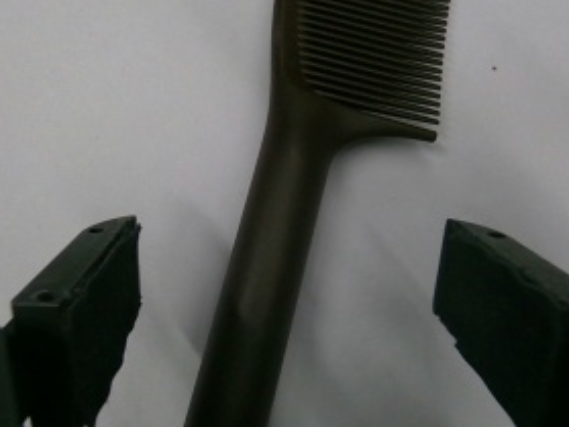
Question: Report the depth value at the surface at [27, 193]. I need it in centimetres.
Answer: 12.6 cm.

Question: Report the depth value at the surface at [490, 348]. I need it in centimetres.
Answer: 8.1 cm.

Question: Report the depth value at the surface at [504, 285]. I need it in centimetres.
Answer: 7.6 cm.

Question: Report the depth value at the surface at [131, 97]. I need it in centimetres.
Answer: 13.2 cm.

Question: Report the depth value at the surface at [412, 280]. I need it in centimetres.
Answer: 12.2 cm.

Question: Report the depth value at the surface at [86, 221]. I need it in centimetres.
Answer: 12.5 cm.

